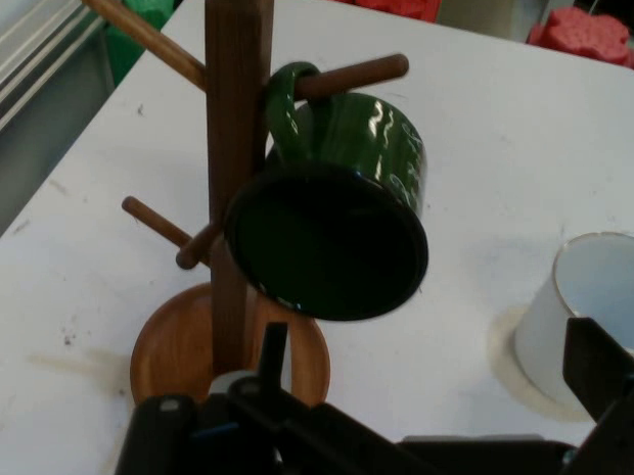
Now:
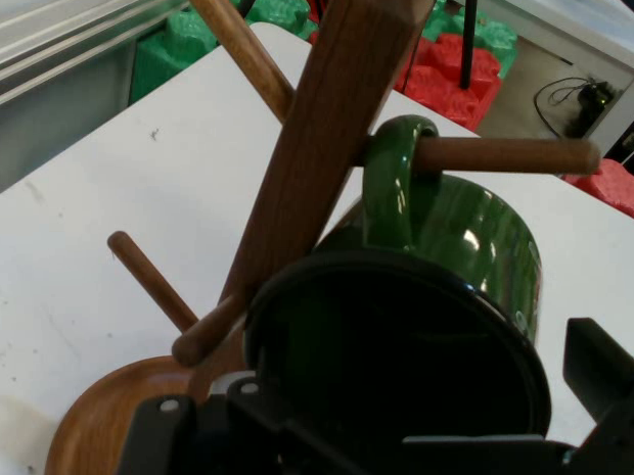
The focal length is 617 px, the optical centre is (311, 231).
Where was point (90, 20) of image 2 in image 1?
[58, 24]
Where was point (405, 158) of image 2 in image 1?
[289, 97]
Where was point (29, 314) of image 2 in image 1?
[85, 282]
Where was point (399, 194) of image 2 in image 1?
[291, 122]
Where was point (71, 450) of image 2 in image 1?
[146, 370]
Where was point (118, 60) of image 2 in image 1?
[94, 49]
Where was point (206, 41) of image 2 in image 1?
[164, 9]
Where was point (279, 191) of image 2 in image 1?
[218, 141]
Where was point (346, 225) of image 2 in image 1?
[272, 152]
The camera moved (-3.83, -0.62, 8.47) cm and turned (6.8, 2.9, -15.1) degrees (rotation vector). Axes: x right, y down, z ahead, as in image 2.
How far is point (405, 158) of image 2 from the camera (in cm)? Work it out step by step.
In image 1: (289, 97)
Lens distortion: small
Without the rotation = (289, 97) rotated by (-6.8, -2.9, 15.1) degrees = (284, 166)
Parallax in x = 284 − 405 = -121 px
Pixels from centre = 284 − 311 = -27 px
Depth = (focal length × move right − pixels from centre × move ahead) / parallax = (617 × (-3.83) − (-27) × 8.47) / (-121) = (-2363.11 − (-228.69)) / (-121) = -2134.42 / (-121) = 17.6 cm
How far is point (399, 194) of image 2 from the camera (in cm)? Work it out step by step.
In image 1: (291, 122)
Lens distortion: small
Without the rotation = (291, 122) rotated by (-6.8, -2.9, 15.1) degrees = (280, 190)
Parallax in x = 280 − 399 = -119 px
Pixels from centre = 280 − 311 = -31 px
Depth = (focal length × move right − pixels from centre × move ahead) / parallax = (617 × (-3.83) − (-31) × 8.47) / (-119) = (-2363.11 − (-262.57)) / (-119) = -2100.54 / (-119) = 17.7 cm
